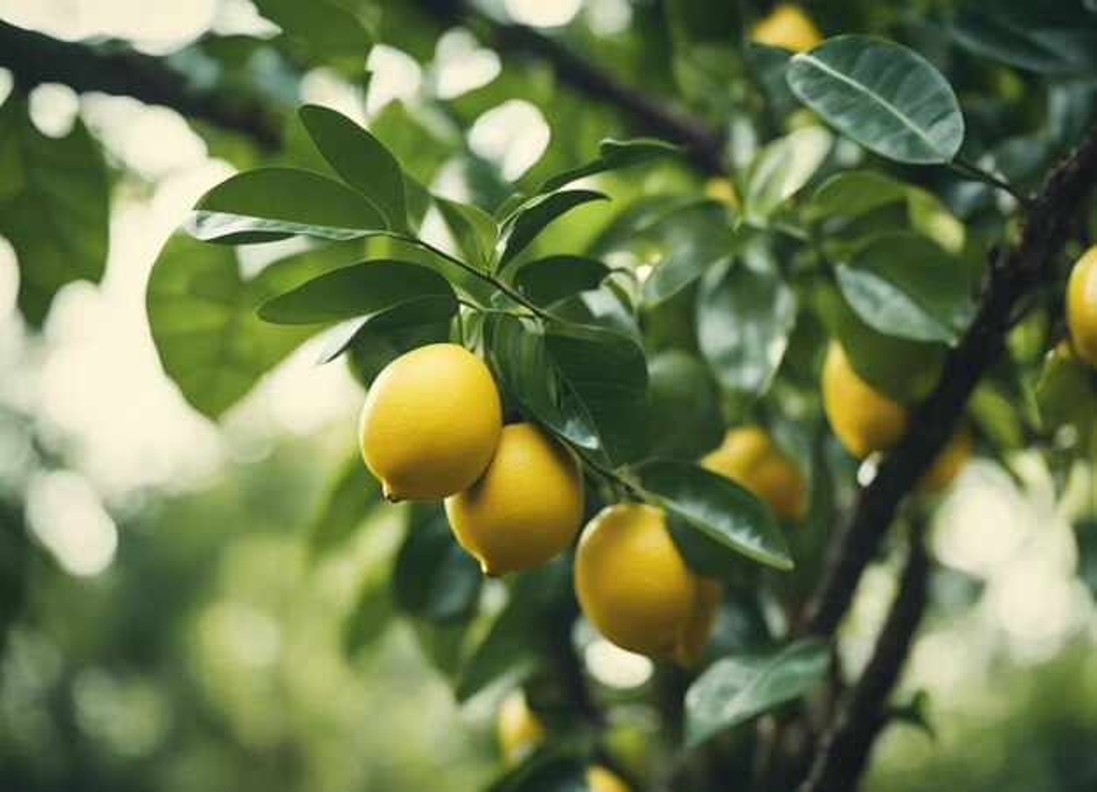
Operator: Not the length, the width: how wide is the ripe lemon @ (642,586), in centimeters?
Robot: Around 4.9 centimeters across.
Operator: Please estimate the real-world length of the ripe lemon @ (642,586), taking its longest visible dimension. (in centimeters)
Robot: About 7.7 centimeters.
Operator: Identify the larger of the stem @ (987,179) and the green leaf @ (283,209).
Robot: Probably the green leaf.
